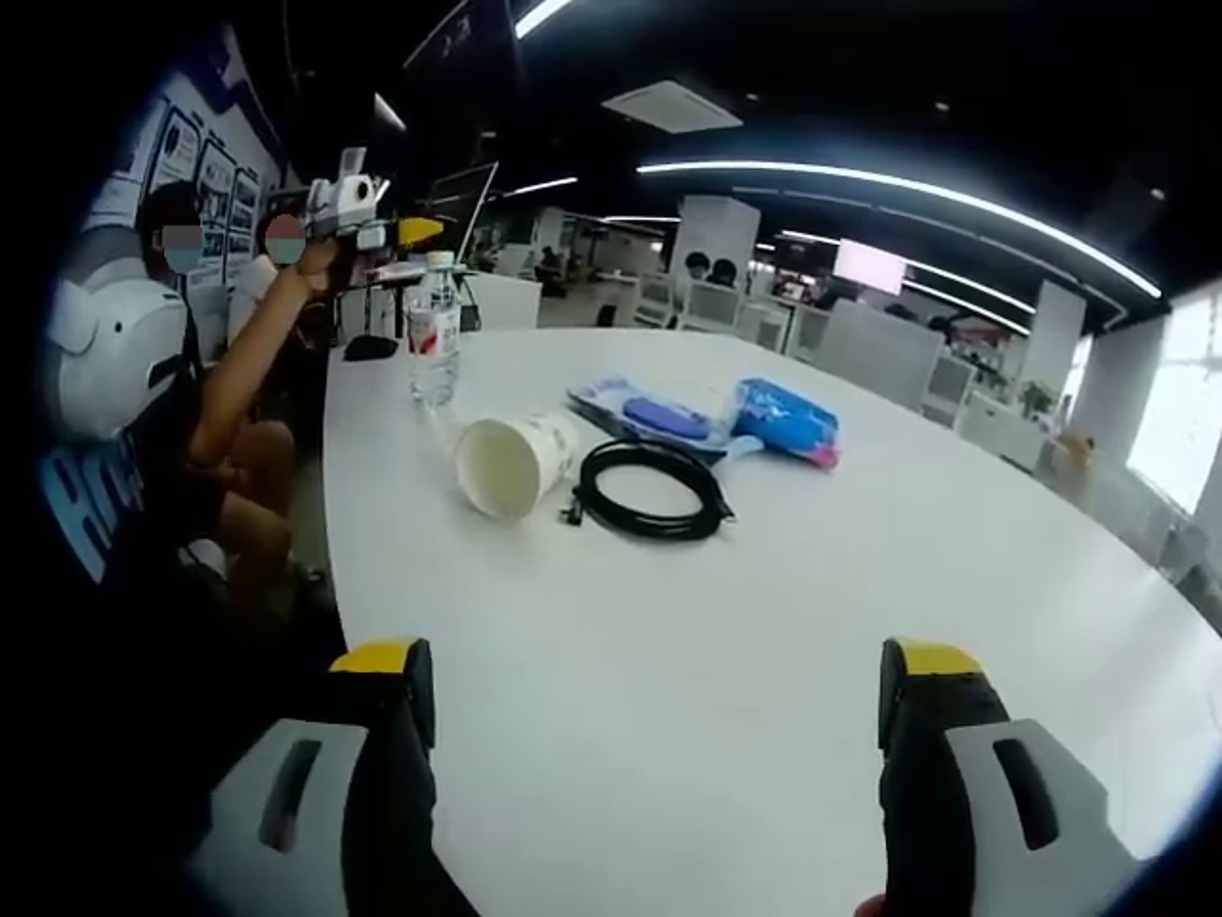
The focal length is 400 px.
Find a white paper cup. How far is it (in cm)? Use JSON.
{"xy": [512, 461], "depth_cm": 26.8}
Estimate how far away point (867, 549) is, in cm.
32.1
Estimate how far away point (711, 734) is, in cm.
15.8
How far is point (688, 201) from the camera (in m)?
4.19
